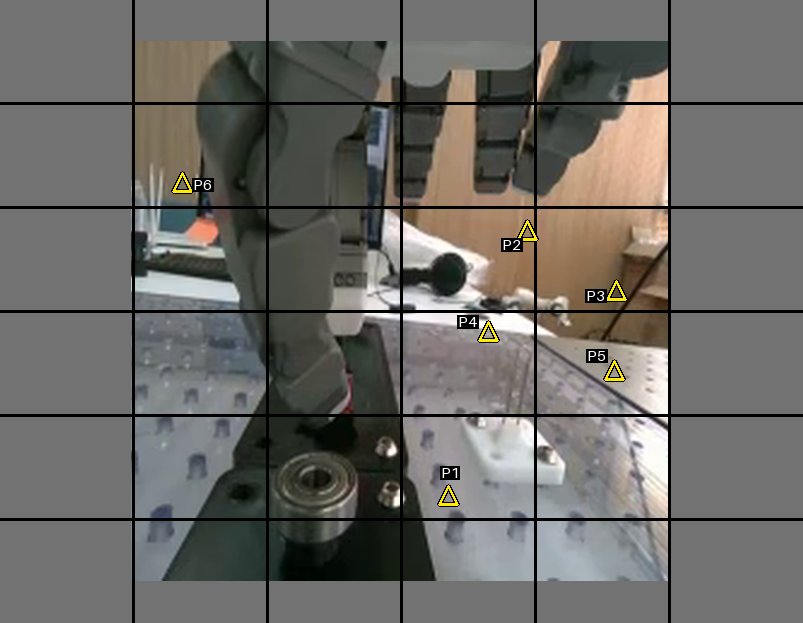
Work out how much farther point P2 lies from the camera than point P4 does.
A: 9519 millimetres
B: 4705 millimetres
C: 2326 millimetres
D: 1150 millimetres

C

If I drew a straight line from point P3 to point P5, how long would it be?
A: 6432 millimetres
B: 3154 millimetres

B

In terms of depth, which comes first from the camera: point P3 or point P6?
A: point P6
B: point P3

A

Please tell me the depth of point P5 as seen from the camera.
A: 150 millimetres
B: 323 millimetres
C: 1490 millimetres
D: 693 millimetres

B

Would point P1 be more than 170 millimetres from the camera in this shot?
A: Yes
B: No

B

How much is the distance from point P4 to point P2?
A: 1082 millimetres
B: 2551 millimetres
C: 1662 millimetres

B

